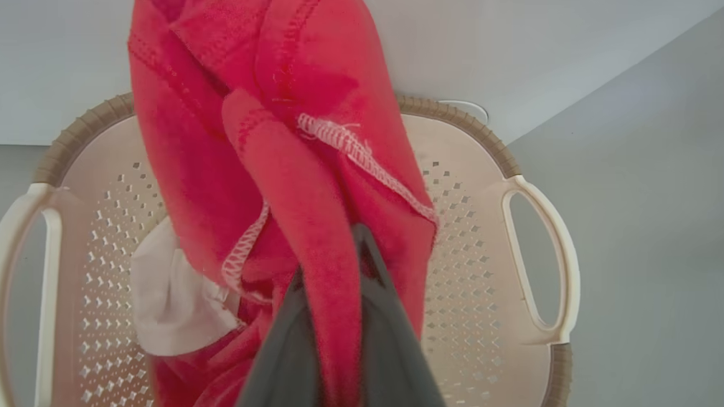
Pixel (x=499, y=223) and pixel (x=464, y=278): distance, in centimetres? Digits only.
4.9
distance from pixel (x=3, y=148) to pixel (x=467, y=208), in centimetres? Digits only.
37.3
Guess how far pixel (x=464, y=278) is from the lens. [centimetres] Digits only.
25.4
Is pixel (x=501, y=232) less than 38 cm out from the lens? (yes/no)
Yes
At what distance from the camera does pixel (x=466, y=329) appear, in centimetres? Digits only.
24.6
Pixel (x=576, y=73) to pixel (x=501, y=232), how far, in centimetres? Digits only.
12.3
